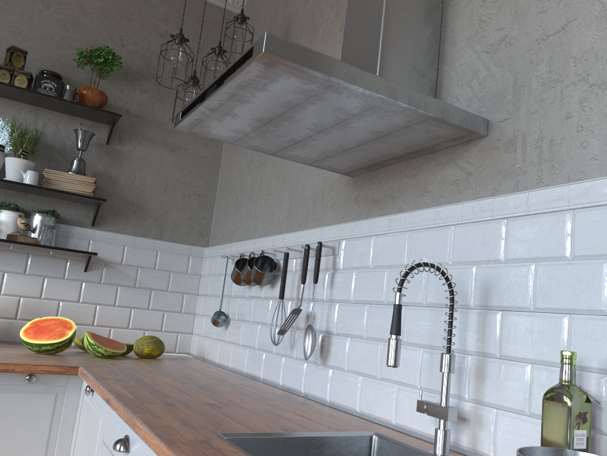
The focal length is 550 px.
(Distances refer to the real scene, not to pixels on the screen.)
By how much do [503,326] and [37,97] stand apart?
2.69 meters

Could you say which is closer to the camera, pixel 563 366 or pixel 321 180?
pixel 563 366

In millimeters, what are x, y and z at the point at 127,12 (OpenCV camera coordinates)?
(-1078, -1321, 3425)

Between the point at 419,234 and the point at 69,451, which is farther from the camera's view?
the point at 69,451

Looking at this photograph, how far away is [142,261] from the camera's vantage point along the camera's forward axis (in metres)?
3.29

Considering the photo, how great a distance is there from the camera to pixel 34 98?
3.00 m

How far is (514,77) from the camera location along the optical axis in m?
1.51

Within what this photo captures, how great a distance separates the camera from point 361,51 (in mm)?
1797

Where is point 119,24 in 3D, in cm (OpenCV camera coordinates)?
(-111, -124, 340)

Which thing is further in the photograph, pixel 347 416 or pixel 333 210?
pixel 333 210

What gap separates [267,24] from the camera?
11.0 feet

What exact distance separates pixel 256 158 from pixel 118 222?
0.92 meters

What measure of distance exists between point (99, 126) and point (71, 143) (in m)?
0.19

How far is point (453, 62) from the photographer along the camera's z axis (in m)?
1.75

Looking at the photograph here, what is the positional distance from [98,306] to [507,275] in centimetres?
248

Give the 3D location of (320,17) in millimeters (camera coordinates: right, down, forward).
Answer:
(86, -1035, 2698)

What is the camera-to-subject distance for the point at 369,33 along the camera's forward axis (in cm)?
177

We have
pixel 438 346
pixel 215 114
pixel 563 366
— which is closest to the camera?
pixel 563 366

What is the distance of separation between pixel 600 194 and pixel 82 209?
2.79m

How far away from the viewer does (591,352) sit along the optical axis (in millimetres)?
1125

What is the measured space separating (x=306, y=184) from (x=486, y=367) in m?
1.35

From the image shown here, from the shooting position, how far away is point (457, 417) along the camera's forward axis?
4.64 feet

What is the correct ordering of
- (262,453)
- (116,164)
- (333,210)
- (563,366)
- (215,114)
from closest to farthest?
(563,366), (262,453), (215,114), (333,210), (116,164)
